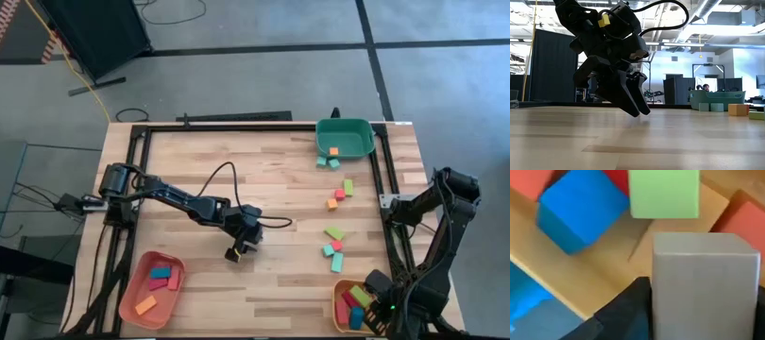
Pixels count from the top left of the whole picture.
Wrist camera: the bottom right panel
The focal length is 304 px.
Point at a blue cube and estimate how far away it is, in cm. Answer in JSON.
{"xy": [580, 204], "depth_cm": 13.7}
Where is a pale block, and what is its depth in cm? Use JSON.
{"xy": [702, 302], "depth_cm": 8.0}
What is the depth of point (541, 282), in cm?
15.4
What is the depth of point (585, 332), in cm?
6.5
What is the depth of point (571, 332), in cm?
6.6
